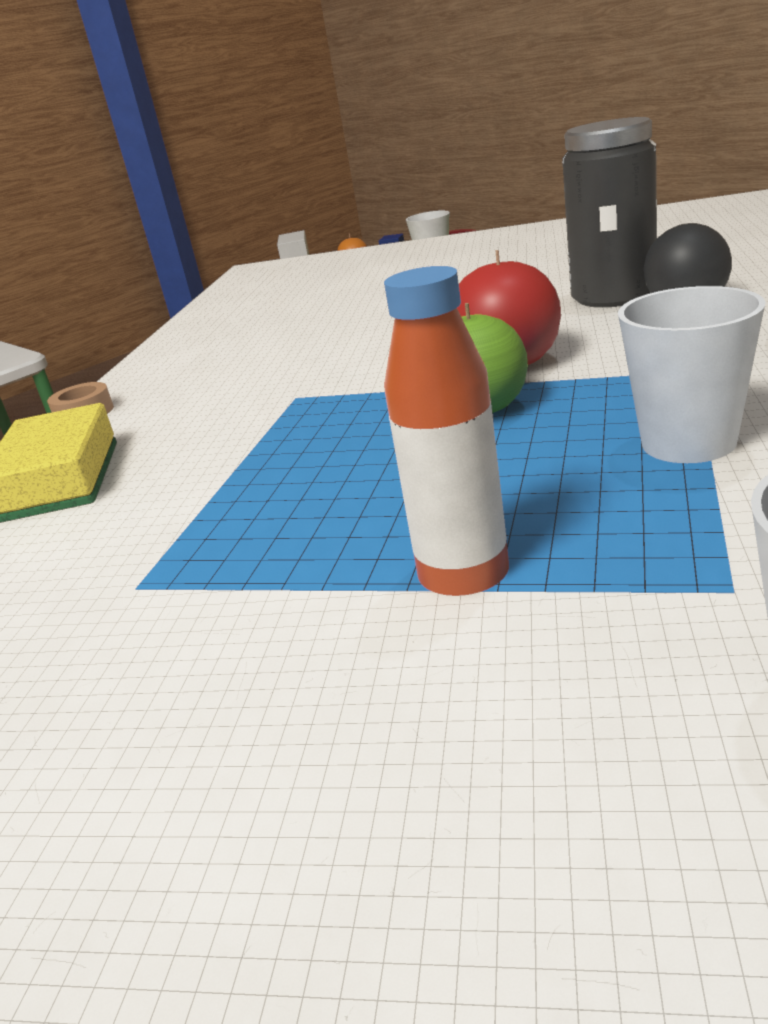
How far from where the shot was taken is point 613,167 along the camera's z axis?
664 mm

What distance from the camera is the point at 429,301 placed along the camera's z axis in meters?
0.33

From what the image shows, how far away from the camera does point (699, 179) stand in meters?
2.77

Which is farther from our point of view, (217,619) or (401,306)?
(217,619)

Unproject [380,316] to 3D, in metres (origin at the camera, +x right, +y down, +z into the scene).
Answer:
(-0.003, -0.190, 0.820)

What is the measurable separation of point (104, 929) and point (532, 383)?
448 millimetres

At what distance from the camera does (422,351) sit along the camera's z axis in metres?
0.34

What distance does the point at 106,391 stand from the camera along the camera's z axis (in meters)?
0.70

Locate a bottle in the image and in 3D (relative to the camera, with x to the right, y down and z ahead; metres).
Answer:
[443, 436], at (0.025, -0.031, 0.351)

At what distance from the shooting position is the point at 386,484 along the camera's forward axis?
0.50 metres

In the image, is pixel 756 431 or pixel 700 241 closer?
pixel 756 431

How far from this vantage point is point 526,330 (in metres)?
0.59

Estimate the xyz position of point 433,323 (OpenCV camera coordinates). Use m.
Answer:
(0.020, -0.075, 0.337)

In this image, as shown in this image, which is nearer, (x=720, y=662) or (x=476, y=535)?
(x=720, y=662)

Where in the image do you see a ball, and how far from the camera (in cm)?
(688,259), 64.3 cm

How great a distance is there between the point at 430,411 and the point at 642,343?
0.15 m

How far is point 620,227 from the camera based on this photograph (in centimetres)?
68.6

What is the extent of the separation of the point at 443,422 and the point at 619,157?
42.6 centimetres

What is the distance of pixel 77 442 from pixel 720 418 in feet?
1.30
